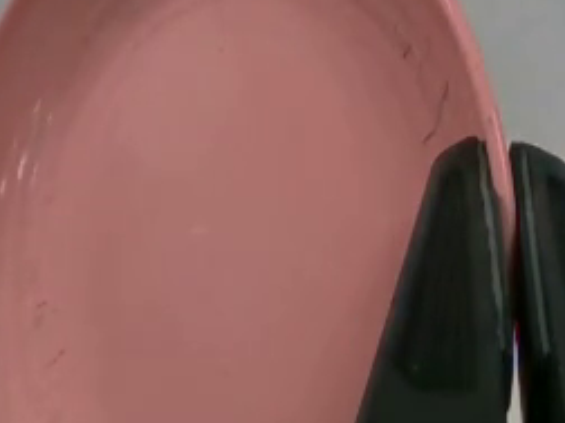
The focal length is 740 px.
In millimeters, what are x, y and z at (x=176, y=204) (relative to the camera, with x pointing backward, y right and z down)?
(-198, -26, -2)

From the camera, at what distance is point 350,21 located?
16.3 cm

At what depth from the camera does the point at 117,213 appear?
0.211 m

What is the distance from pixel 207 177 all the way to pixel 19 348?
0.076 metres

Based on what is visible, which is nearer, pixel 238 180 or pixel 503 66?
pixel 238 180

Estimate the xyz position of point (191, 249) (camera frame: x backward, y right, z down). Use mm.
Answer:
(-194, -21, 9)

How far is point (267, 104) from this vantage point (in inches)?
7.08

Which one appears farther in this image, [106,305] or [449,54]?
[106,305]

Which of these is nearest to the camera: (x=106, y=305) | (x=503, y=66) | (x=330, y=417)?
(x=330, y=417)

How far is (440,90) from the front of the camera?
14.5 cm

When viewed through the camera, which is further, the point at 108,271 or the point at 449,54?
the point at 108,271

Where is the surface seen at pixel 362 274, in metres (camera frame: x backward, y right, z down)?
(-0.159, 0.018, 0.014)

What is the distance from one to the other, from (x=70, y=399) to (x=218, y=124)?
0.085m

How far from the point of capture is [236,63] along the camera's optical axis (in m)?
0.186

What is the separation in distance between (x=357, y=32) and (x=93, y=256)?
10.0cm

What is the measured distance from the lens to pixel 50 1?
20.6 cm

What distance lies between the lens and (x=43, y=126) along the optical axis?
22.4 cm

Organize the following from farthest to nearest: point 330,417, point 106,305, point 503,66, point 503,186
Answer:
point 503,66 → point 106,305 → point 330,417 → point 503,186

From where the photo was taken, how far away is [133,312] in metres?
0.205

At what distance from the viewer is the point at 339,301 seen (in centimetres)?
16.2

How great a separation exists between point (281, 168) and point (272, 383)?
0.163ft

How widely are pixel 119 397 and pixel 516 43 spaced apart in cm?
59.5
